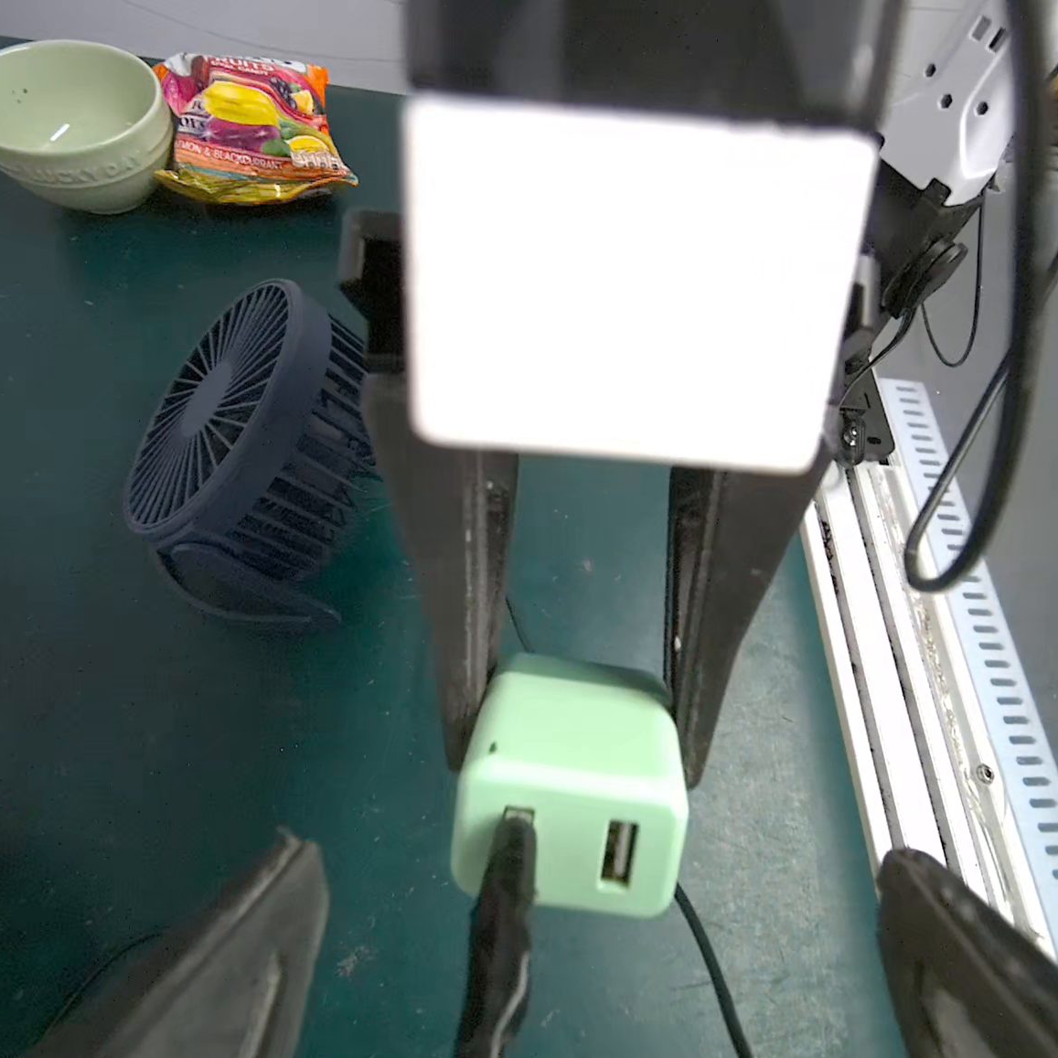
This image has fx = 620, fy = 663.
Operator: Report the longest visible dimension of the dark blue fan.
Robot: Somewhere around 6.5 inches.
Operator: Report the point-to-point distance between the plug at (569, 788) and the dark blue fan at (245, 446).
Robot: I'd say 8.5 inches.
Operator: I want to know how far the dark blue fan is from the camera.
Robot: 9.9 inches.
